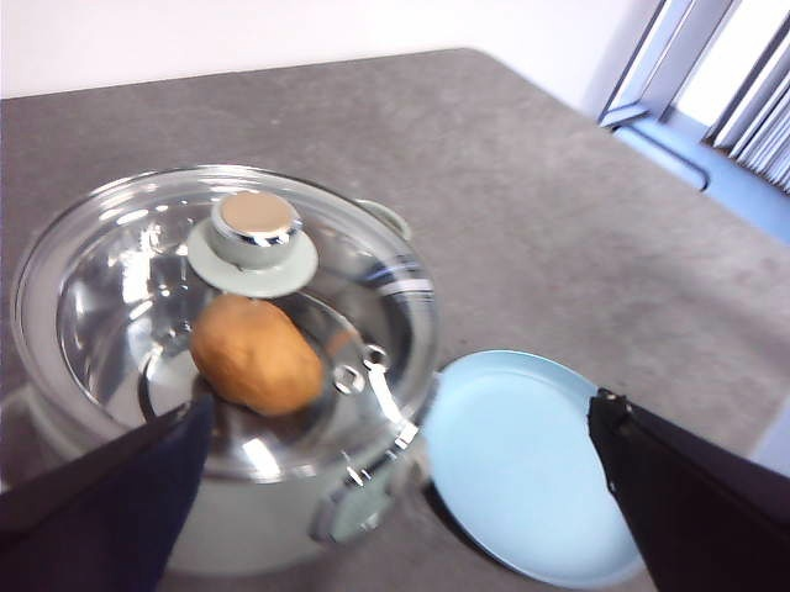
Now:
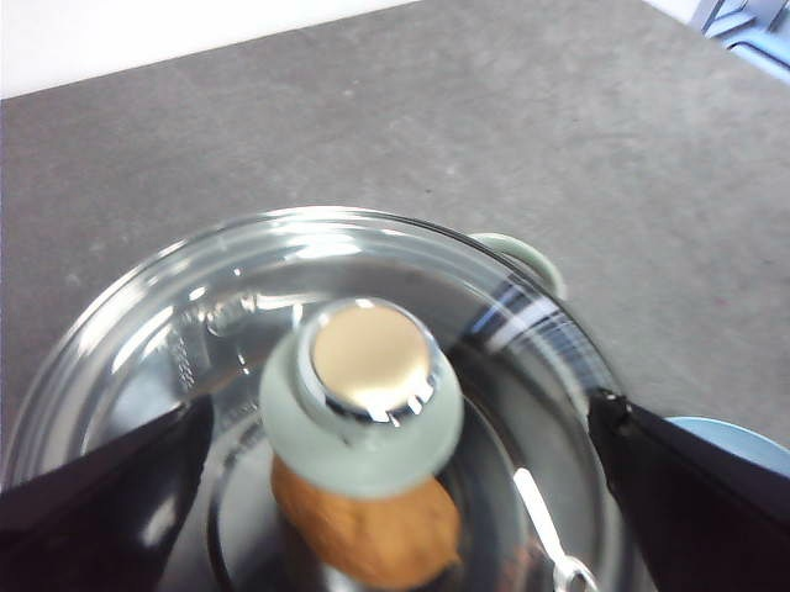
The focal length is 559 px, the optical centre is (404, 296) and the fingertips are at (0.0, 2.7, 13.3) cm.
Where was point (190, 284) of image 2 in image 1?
[156, 202]
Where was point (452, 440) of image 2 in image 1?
[306, 279]
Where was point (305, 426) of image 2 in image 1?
[216, 261]
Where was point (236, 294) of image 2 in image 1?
[179, 221]
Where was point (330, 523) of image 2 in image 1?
[229, 356]
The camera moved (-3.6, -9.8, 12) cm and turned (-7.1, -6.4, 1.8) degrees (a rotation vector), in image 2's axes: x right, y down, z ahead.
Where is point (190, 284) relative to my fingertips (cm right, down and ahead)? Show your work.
Match in image 1: (156, 202)
Lens distortion: small
With the camera's turn undone = (156, 202) rotated by (7.1, 6.4, -1.8) degrees = (218, 141)
Parallax in y = 141 − 284 = -143 px
Pixels from centre = 141 − 296 = -155 px
Depth = (focal length × move down − pixels from centre × move ahead) ÷ parallax = (559 × (-9.8) − (-155) × 12) ÷ (-143) = (-5478.2 − (-1860)) ÷ (-143) = -3618.2 ÷ (-143) = 25.3 cm
Right of the camera = (x − centre x) × depth ÷ focal length = (190 − 404) × 25.3 ÷ 559 = -9.7 cm
Down from the camera = (y − centre y) × depth ÷ focal length = (284 − 296) × 25.3 ÷ 559 = -0.5 cm
Offset = (right, down, depth) − fingertips = (-9.7, -0.5, 25.3) − (0.0, 2.7, 13.3) = (-9.7, -3.2, 12.0) cm
Between the fingers? no
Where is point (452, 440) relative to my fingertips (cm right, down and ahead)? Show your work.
Match in image 1: (306, 279)
Lens distortion: small
With the camera's turn undone = (306, 279) rotated by (7.1, 6.4, -1.8) degrees = (367, 212)
Parallax in y = 212 − 440 = -228 px
Pixels from centre = 212 − 296 = -84 px
Depth = (focal length × move down − pixels from centre × move ahead) ÷ parallax = (559 × (-9.8) − (-84) × 12) ÷ (-228) = (-5478.2 − (-1008)) ÷ (-228) = -4470.2 ÷ (-228) = 19.6 cm
Right of the camera = (x − centre x) × depth ÷ focal length = (452 − 404) × 19.6 ÷ 559 = 1.7 cm
Down from the camera = (y − centre y) × depth ÷ focal length = (440 − 296) × 19.6 ÷ 559 = 5.0 cm
Offset = (right, down, depth) − fingertips = (1.7, 5.0, 19.6) − (0.0, 2.7, 13.3) = (1.7, 2.3, 6.3) cm
Between the fingers? no
